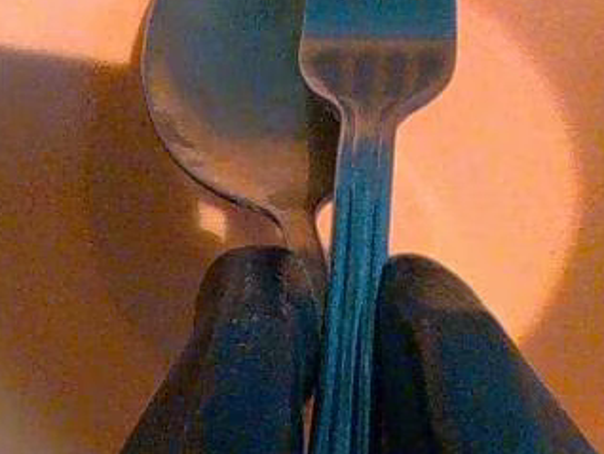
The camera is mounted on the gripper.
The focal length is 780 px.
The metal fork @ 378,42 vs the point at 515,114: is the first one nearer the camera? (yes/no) Yes
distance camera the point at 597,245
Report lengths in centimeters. Depth: 14.0 centimeters.
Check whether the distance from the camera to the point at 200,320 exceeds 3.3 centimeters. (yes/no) Yes
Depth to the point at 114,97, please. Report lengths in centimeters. 13.0 centimeters.
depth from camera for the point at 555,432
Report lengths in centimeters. That's 6.7 centimeters.
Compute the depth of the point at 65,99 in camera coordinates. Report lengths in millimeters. Maybe 126 millimeters.
